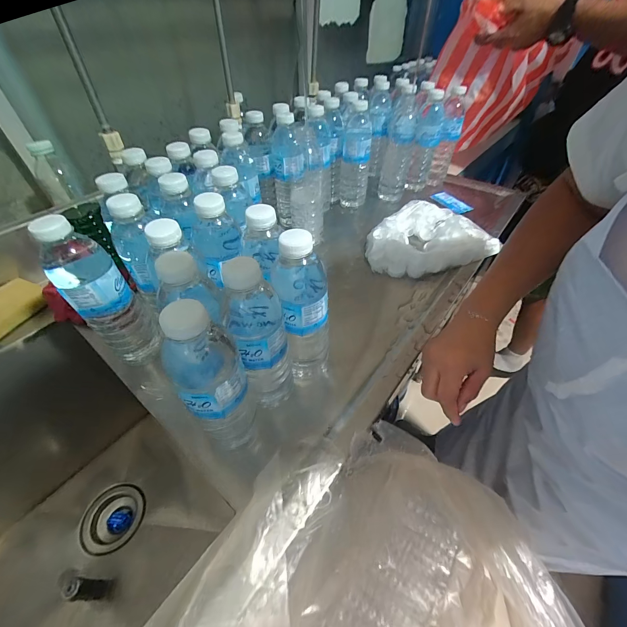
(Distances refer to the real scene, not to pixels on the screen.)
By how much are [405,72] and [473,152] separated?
465mm

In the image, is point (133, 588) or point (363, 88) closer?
point (133, 588)

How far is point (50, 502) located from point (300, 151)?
875 millimetres

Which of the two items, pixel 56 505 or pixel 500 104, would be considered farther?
pixel 500 104

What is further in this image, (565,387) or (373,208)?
(373,208)

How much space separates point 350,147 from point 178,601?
0.712 m

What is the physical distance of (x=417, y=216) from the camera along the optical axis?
2.058 feet

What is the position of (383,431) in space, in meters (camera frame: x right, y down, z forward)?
(0.083, 0.141, 0.352)

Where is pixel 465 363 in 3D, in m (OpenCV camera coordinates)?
(0.173, 0.057, 0.336)

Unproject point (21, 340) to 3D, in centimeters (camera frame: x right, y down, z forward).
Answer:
(-45.1, 4.1, 45.3)

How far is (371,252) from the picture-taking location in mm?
558

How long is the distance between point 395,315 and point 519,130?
125.9 centimetres

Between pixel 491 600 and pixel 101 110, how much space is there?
2.994ft

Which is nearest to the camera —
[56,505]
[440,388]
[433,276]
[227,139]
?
[440,388]

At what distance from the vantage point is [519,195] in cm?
72.0

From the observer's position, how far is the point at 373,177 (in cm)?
81.2

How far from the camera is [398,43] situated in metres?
1.138

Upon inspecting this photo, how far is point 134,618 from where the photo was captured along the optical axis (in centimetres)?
53.3

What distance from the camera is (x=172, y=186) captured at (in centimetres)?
34.4

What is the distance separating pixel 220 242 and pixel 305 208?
23.4 cm

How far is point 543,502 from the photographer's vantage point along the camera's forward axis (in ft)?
1.480

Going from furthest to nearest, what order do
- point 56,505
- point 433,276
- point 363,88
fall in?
point 363,88, point 56,505, point 433,276

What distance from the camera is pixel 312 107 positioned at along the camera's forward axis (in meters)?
0.561
